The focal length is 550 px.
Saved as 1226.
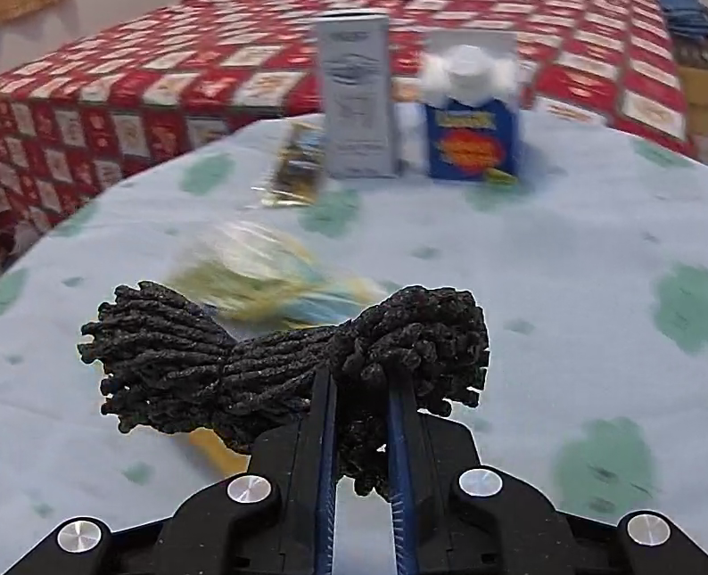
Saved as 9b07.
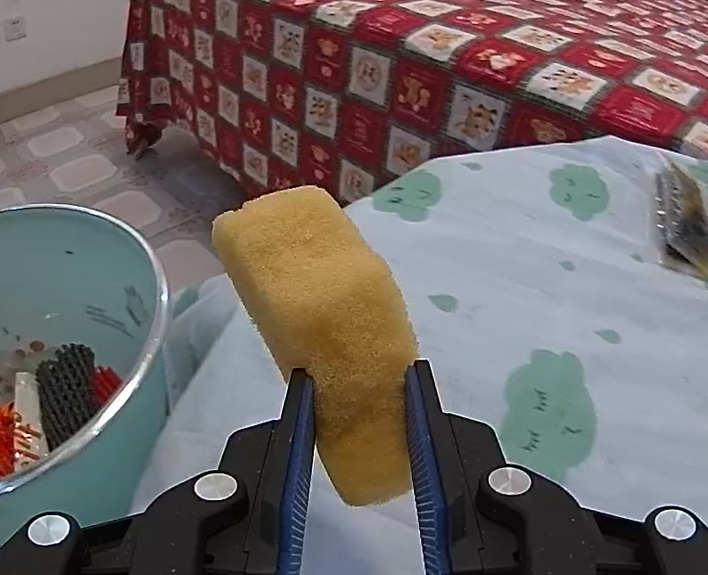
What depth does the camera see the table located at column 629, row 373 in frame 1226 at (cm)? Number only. 24.1
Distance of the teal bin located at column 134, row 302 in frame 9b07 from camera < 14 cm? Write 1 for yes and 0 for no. 0
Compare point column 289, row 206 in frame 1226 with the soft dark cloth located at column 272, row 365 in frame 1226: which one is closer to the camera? soft dark cloth located at column 272, row 365 in frame 1226
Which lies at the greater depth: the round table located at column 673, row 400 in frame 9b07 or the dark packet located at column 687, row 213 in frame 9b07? dark packet
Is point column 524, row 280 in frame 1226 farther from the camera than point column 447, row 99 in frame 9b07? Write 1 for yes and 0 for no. 0
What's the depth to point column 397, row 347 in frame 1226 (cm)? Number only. 11.7
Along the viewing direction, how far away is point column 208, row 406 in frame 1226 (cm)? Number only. 13.7
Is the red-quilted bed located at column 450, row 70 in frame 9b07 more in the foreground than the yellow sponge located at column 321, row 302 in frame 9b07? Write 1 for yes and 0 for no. 0
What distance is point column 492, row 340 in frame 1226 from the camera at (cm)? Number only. 27.6
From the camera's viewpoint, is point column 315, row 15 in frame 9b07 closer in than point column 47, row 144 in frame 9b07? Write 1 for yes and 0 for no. 1
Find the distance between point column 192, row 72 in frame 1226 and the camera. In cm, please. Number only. 78.8
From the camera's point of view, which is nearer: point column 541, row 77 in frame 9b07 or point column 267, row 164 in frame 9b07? point column 541, row 77 in frame 9b07
